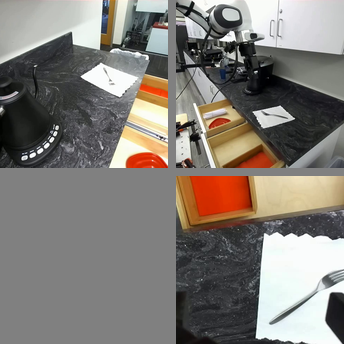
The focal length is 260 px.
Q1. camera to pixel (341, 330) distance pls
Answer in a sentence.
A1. Pixel (341, 330) has a depth from the camera of 0.152 metres.

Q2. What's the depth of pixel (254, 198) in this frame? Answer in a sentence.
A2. Pixel (254, 198) sits 0.588 metres from the camera.

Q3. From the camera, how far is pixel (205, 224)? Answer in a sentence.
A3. The z-distance from the camera to pixel (205, 224) is 0.582 metres.

